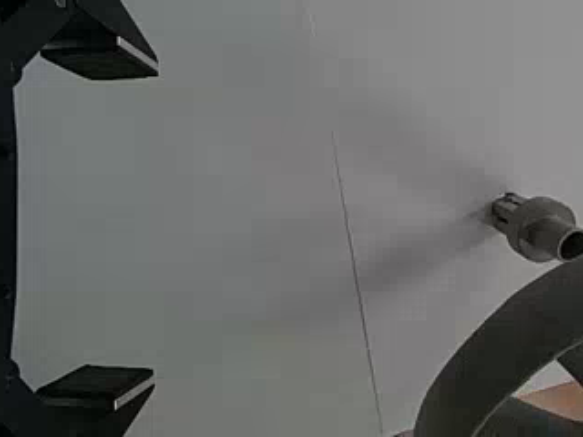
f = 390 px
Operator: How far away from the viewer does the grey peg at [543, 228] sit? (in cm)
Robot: Roughly 38.3 cm from the viewpoint.
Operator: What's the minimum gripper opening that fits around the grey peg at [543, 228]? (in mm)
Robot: Maybe 66 mm.
